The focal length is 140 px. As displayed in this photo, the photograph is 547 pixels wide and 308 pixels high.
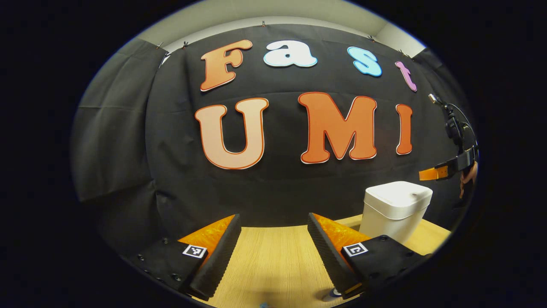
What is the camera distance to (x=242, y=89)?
14.43 inches

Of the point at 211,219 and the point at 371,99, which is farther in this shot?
the point at 211,219

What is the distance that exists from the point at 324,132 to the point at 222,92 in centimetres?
34.9

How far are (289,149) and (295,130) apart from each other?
0.066m

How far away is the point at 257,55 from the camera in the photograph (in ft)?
1.097

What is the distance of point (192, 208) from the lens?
0.418 meters

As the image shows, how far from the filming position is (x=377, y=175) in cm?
39.8

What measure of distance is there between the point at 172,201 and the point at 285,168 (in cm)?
42.9

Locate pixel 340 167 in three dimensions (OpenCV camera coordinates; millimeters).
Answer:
(217, 39, 404)

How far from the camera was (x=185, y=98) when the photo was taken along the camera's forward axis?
1.165ft

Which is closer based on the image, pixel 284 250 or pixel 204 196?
pixel 284 250

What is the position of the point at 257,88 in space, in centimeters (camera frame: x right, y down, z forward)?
(-4.6, -23.5, 36.5)

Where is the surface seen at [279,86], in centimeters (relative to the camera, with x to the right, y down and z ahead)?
(1.9, -24.0, 36.1)

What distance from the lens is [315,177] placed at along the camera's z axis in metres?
0.415

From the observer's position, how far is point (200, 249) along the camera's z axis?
0.064 meters

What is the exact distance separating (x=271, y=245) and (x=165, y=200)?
399 mm

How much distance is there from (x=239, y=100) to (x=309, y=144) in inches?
10.26

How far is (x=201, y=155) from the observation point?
0.423m

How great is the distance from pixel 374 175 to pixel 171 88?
0.802m

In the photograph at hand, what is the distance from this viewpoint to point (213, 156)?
1.373 feet
